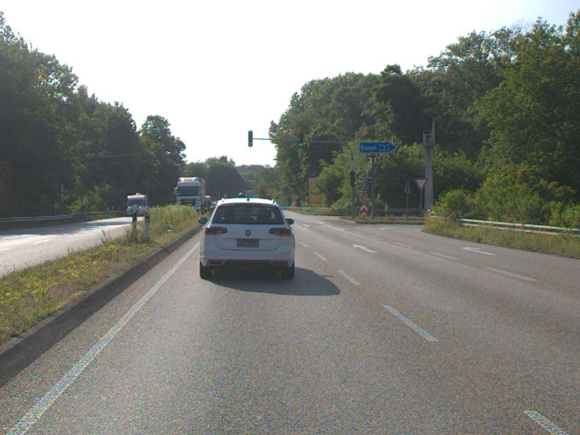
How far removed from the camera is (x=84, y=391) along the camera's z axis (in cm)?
656

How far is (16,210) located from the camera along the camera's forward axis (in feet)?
224

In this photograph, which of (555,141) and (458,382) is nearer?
(458,382)

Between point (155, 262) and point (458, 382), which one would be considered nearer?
point (458, 382)

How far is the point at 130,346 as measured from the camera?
28.3 ft

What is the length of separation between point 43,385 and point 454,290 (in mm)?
9165

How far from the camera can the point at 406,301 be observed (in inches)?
505

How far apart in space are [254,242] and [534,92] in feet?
113

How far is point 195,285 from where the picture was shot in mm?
14644

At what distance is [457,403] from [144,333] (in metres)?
4.04

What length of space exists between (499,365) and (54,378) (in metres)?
4.03

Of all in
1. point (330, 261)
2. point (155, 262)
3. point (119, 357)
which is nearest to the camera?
point (119, 357)

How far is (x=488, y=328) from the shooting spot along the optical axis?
10.3 metres

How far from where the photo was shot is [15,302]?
33.0 feet

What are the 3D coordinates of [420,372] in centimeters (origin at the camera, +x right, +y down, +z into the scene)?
(117, 132, 764)

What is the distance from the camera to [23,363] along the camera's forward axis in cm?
739

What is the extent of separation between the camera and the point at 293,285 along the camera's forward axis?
49.1ft

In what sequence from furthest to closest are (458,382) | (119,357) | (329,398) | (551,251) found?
1. (551,251)
2. (119,357)
3. (458,382)
4. (329,398)

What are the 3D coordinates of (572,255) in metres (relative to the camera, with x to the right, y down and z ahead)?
(7.97, 1.02, 24.18)

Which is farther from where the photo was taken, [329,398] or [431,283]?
[431,283]

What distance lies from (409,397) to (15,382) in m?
3.15

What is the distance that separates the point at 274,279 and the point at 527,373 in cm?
869

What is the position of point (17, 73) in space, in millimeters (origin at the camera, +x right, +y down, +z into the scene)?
(-20610, -10388, 62577)
